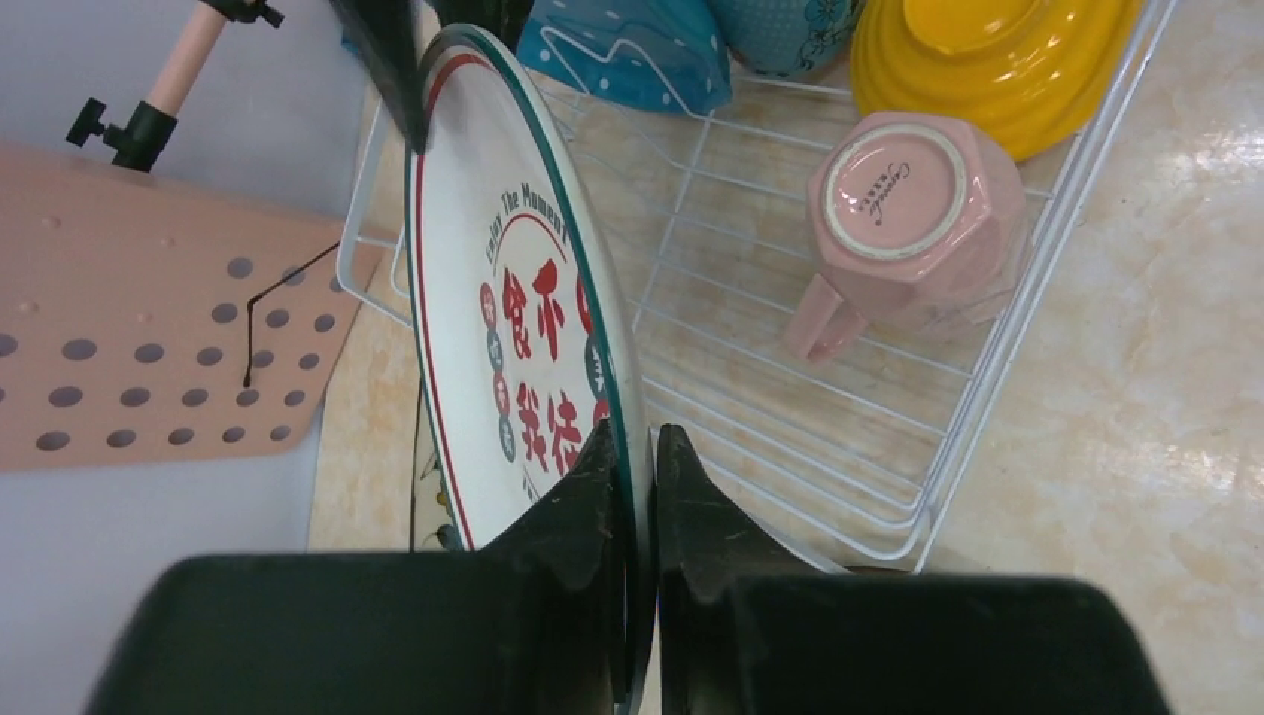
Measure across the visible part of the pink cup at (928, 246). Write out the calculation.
True size ≈ 8.2 cm
Endpoints: (812, 228), (1024, 262)
Apparent size = √((1024 − 812)² + (262 − 228)²) = 215 px
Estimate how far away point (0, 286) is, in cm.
41.6
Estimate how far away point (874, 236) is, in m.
0.223
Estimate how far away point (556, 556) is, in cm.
7.5
